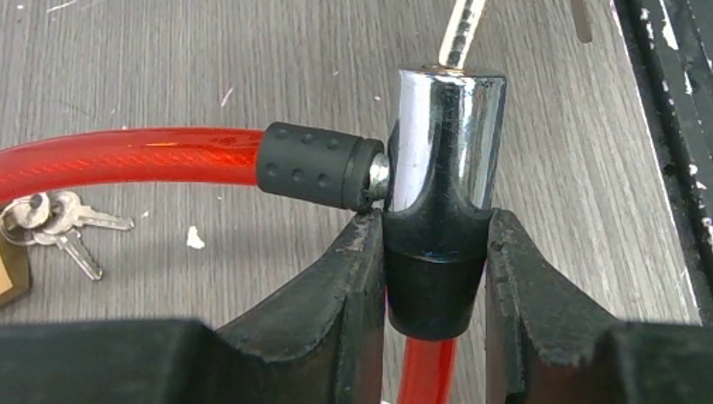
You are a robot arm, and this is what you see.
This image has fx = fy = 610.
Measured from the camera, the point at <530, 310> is 0.08 m away.
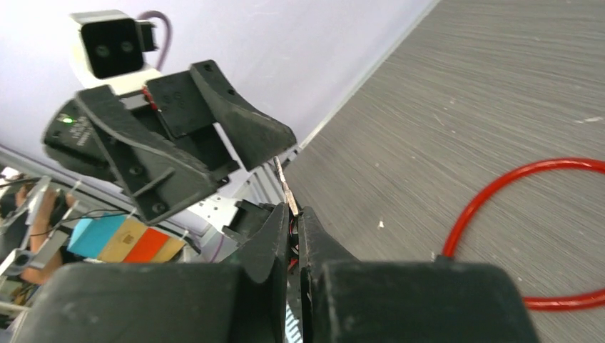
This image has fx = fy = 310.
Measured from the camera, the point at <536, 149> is 0.39 m away.
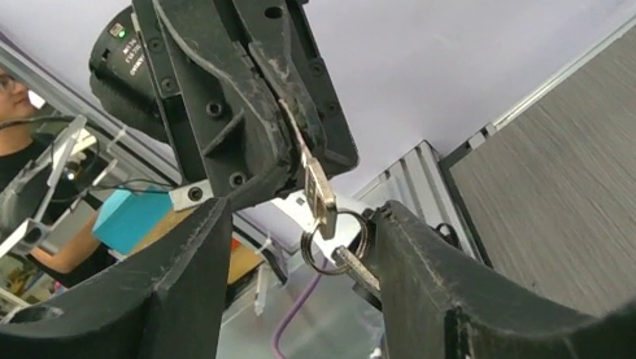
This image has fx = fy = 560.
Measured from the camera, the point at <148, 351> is 0.07 m away.
